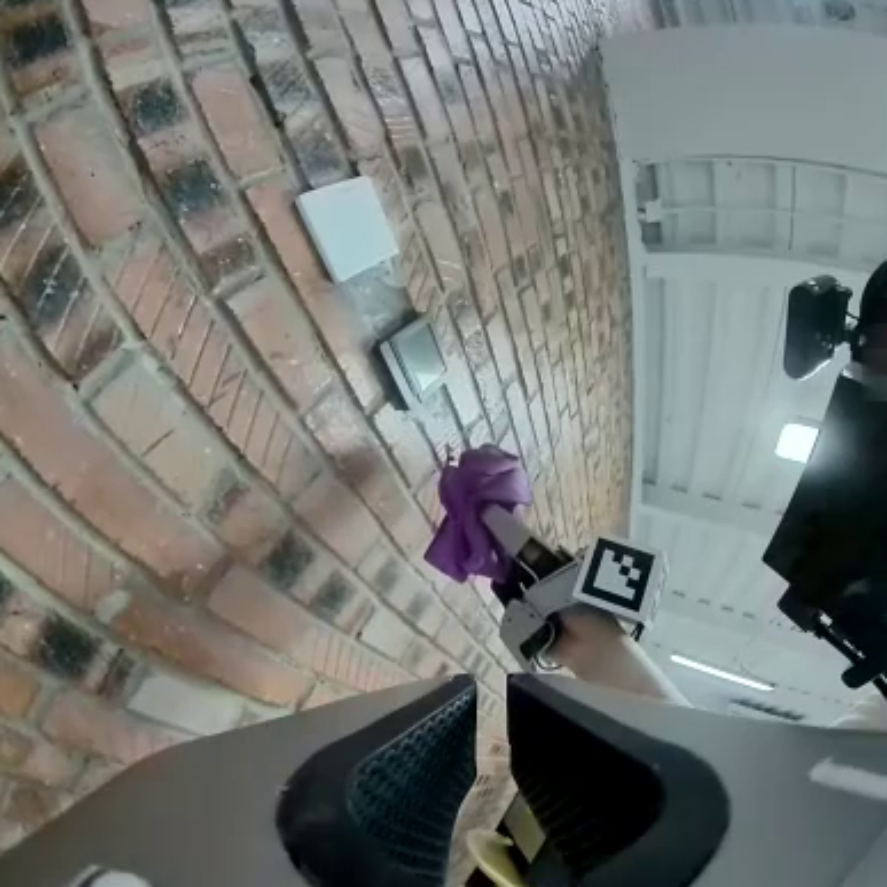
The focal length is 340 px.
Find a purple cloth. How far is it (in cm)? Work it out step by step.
Location: (489, 473)
Opposite edges: (470, 574), (493, 445)
Span in the image = sqrt((493 - 470)**2 + (574 - 445)**2) = 131 px
Actual span ~ 14.2 cm
Depth = focal length * actual span / span in the image = 340 * 14.2 / 131 = 36.9 cm
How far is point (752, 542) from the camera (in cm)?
194.8
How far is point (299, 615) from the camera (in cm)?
33.9
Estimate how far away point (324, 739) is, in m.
0.07
